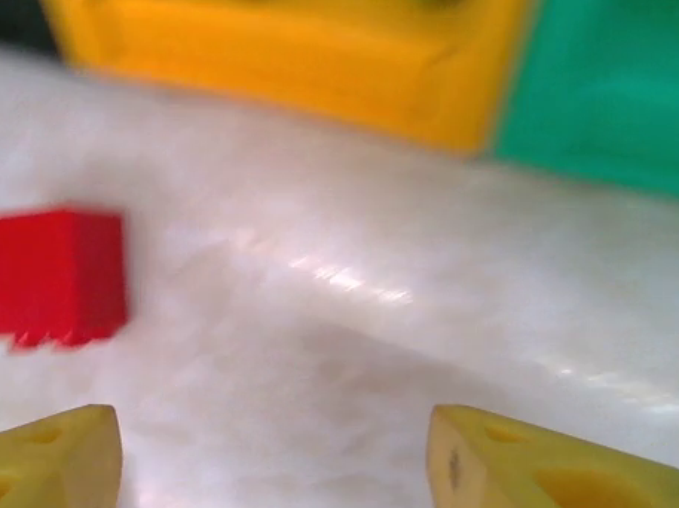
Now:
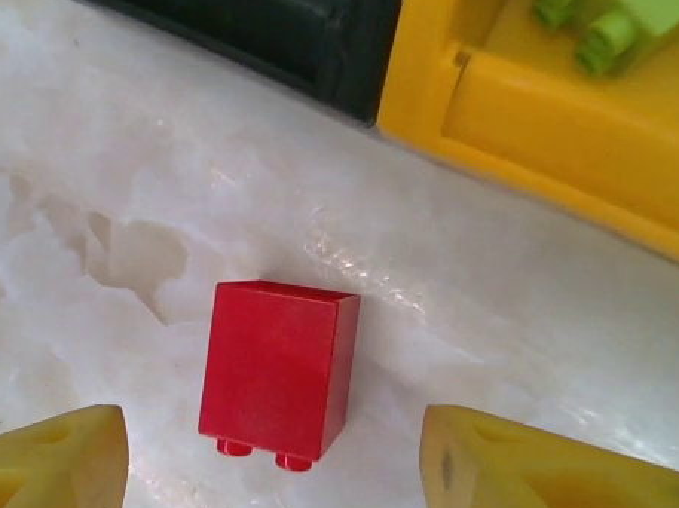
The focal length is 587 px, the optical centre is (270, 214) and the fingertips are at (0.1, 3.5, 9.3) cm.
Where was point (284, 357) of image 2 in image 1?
[49, 260]
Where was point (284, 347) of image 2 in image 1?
[49, 253]
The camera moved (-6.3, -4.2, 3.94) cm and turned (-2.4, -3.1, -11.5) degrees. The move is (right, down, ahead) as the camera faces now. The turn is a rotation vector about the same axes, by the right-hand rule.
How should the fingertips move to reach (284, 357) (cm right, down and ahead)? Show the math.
Same point in image 1: (49, 260)
Lens distortion: small
With the camera's turn undone = (49, 260) rotated by (2.4, 3.1, 11.5) degrees = (82, 194)
Disparity in x = 82 - 284 = -202 px
Pixels from centre = 82 - 270 = -188 px
Depth = (focal length × move right - pixels from centre × move ahead) / disparity = (587 × (-6.3) - (-188) × 3.94) / (-202) = (-3698.1 - (-740.72)) / (-202) = -2957.38 / (-202) = 14.6 cm
Right of the camera = (x - centre x) × depth / focal length = (284 - 270) × 14.6 / 587 = 0.3 cm
Down from the camera = (y - centre y) × depth / focal length = (357 - 214) × 14.6 / 587 = 3.6 cm
From the fingertips = (right, down, depth) - fingertips = (0.3, 3.6, 14.6) - (0.1, 3.5, 9.3) = (0.2, 0.1, 5.3) cm
Is that point where the fingertips would close? no
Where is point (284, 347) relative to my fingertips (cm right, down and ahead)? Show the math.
Same point in image 1: (49, 253)
Lens distortion: small
With the camera's turn undone = (49, 253) rotated by (2.4, 3.1, 11.5) degrees = (84, 187)
Disparity in x = 84 - 284 = -200 px
Pixels from centre = 84 - 270 = -186 px
Depth = (focal length × move right - pixels from centre × move ahead) / disparity = (587 × (-6.3) - (-186) × 3.94) / (-200) = (-3698.1 - (-732.84)) / (-200) = -2965.26 / (-200) = 14.8 cm
Right of the camera = (x - centre x) × depth / focal length = (284 - 270) × 14.8 / 587 = 0.4 cm
Down from the camera = (y - centre y) × depth / focal length = (347 - 214) × 14.8 / 587 = 3.4 cm
From the fingertips = (right, down, depth) - fingertips = (0.4, 3.4, 14.8) - (0.1, 3.5, 9.3) = (0.3, -0.1, 5.5) cm
Is that point where the fingertips would close? no
